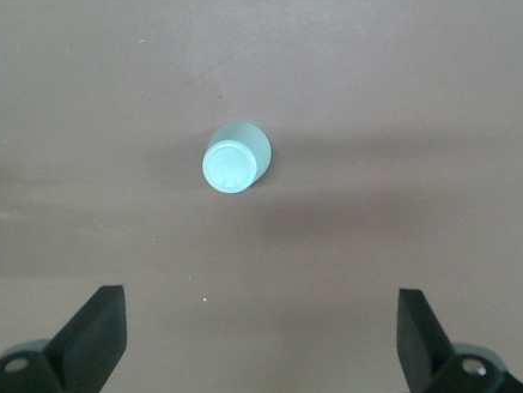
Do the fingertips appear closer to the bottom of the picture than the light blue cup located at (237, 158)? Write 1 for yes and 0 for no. 1.
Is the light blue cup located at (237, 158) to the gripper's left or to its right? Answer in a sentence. Horizontally, the light blue cup located at (237, 158) is offset from the gripper to the left.
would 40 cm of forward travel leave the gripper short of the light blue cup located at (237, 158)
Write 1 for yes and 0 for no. 0
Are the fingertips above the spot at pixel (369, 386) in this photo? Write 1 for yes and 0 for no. 1.
